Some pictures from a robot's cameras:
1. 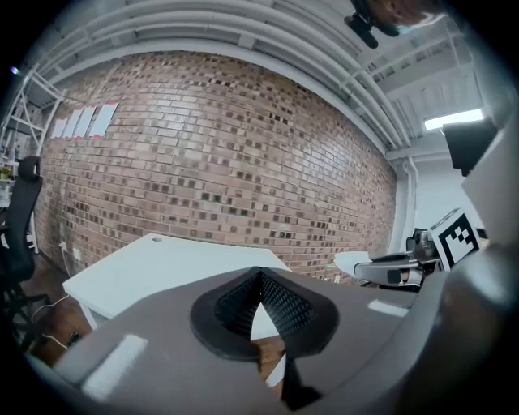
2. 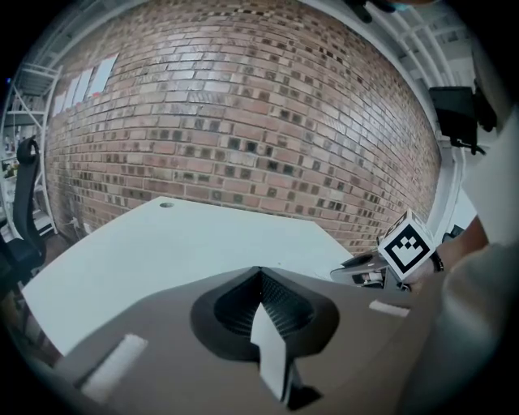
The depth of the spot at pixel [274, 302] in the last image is 81 mm.
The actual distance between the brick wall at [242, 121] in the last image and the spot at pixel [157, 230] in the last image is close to 510 mm.
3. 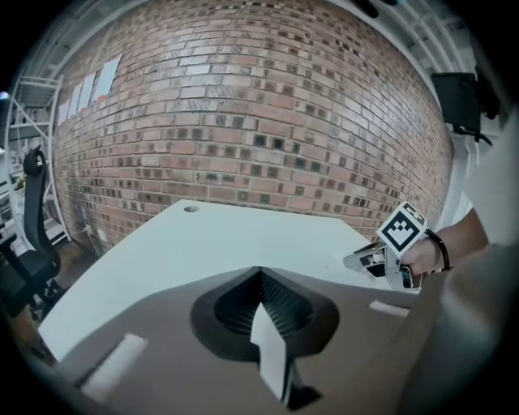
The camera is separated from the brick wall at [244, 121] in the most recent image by 423 mm.
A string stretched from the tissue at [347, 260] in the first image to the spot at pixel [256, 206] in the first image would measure 682 mm.
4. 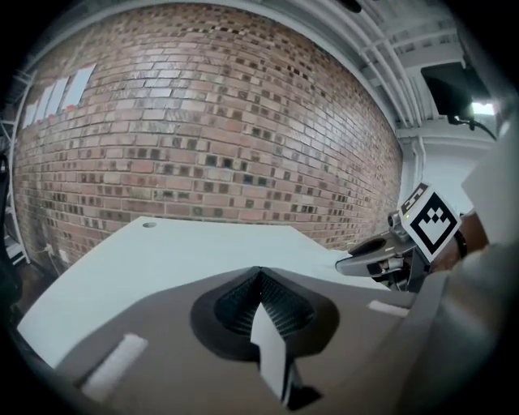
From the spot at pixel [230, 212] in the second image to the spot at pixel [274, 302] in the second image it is 452 mm.
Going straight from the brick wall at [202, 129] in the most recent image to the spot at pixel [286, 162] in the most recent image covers 458 mm.
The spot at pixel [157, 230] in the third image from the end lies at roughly 270 mm from the camera.
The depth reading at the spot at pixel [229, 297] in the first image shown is 63 mm.
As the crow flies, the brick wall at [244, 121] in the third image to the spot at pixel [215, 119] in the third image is 118 mm.
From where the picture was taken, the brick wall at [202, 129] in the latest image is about 466 mm away.
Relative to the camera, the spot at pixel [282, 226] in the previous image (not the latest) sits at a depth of 419 mm.
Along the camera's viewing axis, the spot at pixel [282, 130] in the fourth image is 595 mm out.
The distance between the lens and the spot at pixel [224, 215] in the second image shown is 470 mm.
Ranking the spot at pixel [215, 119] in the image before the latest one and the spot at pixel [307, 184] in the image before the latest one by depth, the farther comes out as the spot at pixel [307, 184] in the image before the latest one.
